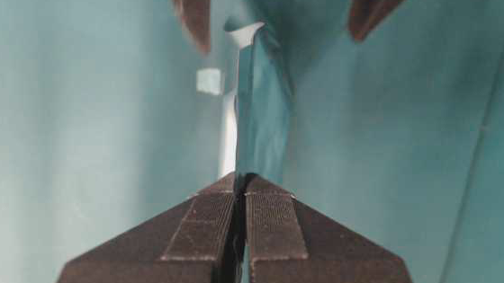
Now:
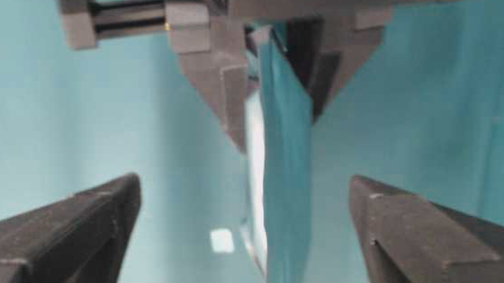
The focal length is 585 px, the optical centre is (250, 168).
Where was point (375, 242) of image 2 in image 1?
on the gripper
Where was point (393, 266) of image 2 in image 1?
on the gripper
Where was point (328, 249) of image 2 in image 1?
hidden
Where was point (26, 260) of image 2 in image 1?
on the gripper
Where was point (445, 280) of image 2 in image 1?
on the gripper
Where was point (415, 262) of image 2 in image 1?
on the gripper
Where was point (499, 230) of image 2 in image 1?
on the gripper
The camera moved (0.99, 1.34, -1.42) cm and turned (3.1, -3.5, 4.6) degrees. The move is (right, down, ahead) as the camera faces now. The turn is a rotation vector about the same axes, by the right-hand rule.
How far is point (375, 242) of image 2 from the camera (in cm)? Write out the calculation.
Match in image 1: it moves with the camera, so can't triangulate
Depth by eye: about 12.9 cm
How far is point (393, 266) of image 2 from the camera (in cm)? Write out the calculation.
Match in image 1: it moves with the camera, so can't triangulate
Depth by eye: about 12.7 cm
